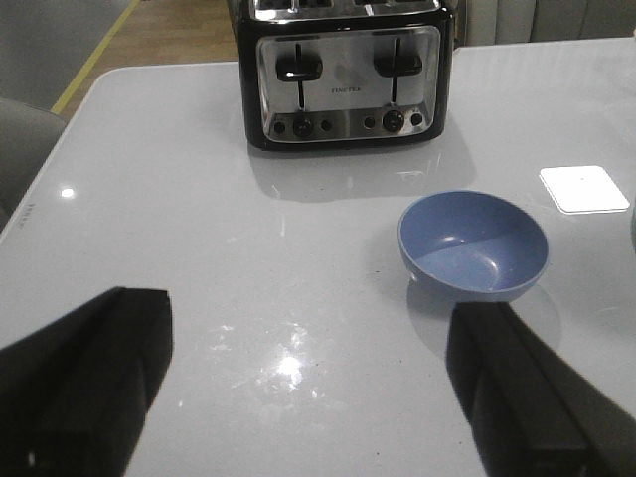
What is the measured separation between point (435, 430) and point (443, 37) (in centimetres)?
41.9

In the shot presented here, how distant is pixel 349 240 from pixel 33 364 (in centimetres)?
46.5

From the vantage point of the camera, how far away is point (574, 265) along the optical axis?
49.4 centimetres

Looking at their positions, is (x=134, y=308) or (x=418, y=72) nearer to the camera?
(x=134, y=308)

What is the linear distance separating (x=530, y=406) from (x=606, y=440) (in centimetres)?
1.1

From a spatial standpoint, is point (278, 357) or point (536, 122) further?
point (536, 122)

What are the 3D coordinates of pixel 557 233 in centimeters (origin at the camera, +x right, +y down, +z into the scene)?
(25.8, 1.8, 52.9)

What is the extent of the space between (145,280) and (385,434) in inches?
11.11

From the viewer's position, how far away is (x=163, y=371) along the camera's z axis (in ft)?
0.338

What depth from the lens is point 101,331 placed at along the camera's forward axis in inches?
3.56

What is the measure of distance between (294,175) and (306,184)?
0.083 feet

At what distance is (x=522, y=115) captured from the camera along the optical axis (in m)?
0.709

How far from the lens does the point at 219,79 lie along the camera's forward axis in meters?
0.844

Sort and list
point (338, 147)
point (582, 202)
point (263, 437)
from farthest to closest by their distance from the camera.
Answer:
point (338, 147), point (582, 202), point (263, 437)

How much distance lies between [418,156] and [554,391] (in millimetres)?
584

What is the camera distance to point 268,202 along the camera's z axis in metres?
0.590

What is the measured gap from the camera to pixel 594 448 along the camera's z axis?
0.224 feet

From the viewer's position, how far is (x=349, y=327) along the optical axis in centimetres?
45.0

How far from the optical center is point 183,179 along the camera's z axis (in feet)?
2.075

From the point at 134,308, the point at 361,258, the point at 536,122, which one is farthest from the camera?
the point at 536,122

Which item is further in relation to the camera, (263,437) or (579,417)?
(263,437)

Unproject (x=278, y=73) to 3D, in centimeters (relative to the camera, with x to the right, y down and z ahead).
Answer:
(-4.7, -16.7, 57.1)

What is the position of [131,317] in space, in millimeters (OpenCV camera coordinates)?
(-36, 20, 95)
